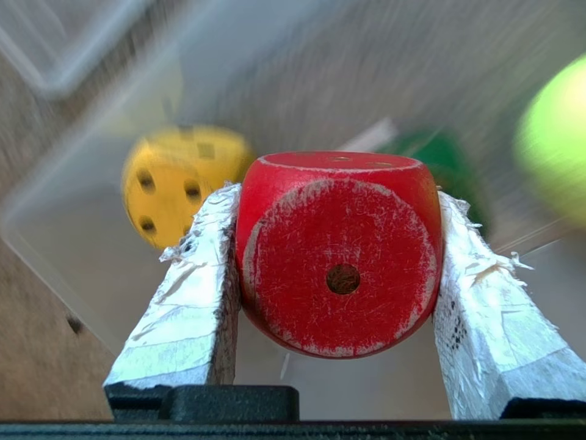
Could you estimate how far the spot at <82, 211> is from the camera? Roughly is fine.
Answer: 27 cm
Could you estimate how far the green die near <442, 155> is from the camera? Roughly is fine.
Answer: 20 cm
Could you estimate how far the spot at <459, 62> is from the camera? Roughly is fine.
Answer: 19 cm
Could you estimate how far the spot at <209, 88> is from the camera? Roughly is fine.
Answer: 22 cm
